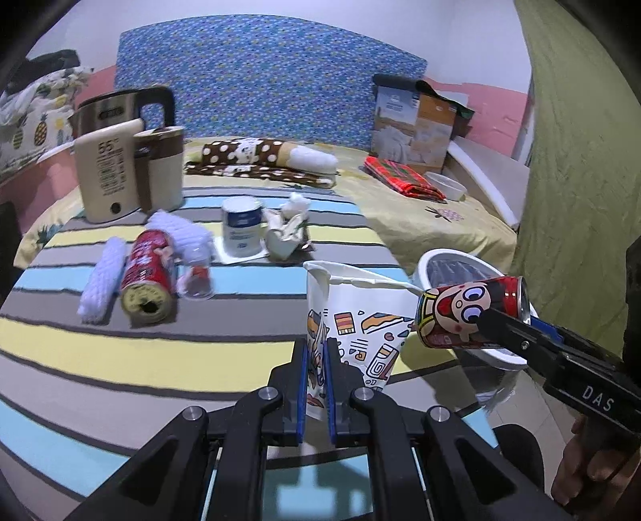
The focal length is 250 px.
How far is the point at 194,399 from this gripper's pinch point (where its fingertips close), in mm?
100

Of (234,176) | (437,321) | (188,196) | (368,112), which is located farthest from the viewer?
(368,112)

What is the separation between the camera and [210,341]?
0.608 ft

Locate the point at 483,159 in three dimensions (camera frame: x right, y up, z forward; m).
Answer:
(0.874, 0.642, 0.970)

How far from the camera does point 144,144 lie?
24.7 centimetres

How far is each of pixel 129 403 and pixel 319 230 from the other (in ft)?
1.05

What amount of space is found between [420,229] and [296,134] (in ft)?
3.38

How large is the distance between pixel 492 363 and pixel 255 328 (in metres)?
0.25

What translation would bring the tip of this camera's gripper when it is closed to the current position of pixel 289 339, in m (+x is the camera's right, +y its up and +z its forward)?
(-0.023, -0.014, 0.073)

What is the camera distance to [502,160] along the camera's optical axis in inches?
33.48

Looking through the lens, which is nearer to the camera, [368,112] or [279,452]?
[279,452]

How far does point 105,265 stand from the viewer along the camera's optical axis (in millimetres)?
183

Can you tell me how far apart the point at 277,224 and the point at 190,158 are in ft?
2.10

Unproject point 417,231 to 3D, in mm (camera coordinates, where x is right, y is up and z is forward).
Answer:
(291, 147, 671)

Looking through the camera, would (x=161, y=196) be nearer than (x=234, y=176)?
Yes

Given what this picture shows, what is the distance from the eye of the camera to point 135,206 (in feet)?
1.06

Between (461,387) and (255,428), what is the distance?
205 millimetres

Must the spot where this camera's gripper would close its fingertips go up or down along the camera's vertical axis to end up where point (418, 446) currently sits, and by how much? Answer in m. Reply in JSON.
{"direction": "down", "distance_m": 0.019}

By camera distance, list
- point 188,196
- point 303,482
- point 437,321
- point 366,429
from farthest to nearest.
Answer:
point 188,196, point 437,321, point 303,482, point 366,429

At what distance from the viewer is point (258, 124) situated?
117.8 cm

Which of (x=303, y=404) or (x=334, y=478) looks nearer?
(x=303, y=404)

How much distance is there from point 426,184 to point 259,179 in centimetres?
71.5

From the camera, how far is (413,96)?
0.90 m

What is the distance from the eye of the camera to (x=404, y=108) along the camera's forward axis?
1.00 meters

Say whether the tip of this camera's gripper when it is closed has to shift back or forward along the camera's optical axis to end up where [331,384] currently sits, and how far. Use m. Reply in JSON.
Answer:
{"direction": "back", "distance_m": 0.047}

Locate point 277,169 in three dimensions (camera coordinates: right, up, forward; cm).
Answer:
(-13.1, 36.0, 73.0)

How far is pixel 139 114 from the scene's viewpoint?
262 millimetres
